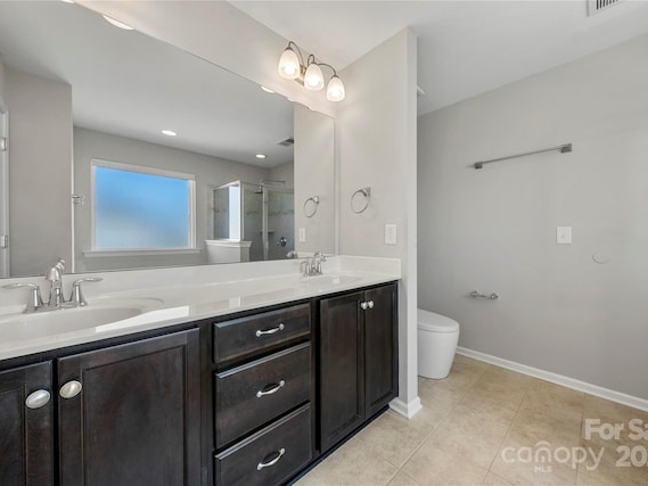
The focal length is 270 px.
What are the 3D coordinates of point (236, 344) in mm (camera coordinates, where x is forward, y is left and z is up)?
(963, 301, -355)

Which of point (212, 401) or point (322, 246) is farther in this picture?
point (322, 246)

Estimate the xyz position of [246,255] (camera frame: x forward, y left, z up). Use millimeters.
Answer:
(1642, 453, -76)

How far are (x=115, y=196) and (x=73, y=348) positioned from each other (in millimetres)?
788

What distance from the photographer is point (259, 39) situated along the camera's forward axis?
64.7 inches

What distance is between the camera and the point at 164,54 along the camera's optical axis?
4.40ft

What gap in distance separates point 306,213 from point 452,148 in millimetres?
1586

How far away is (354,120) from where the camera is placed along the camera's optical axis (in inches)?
75.6

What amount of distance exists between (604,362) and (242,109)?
286 centimetres

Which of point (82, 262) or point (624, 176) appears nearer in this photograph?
point (82, 262)

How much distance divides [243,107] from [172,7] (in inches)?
19.9

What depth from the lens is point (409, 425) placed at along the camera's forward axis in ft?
5.04

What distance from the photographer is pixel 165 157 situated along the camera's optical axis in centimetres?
138

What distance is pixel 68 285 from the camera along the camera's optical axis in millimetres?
1125

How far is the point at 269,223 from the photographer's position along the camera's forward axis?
177 centimetres

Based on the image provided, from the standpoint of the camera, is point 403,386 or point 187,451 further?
point 403,386

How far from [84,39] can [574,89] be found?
2.86 m

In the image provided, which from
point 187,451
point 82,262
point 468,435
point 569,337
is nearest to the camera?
point 187,451

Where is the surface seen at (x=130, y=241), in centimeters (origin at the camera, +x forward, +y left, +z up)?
(128, 87, 0)

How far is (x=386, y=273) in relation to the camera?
172cm

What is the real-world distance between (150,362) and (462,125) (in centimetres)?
277

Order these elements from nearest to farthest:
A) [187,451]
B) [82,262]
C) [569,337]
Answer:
[187,451] < [82,262] < [569,337]

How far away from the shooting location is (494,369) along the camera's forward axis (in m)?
2.15
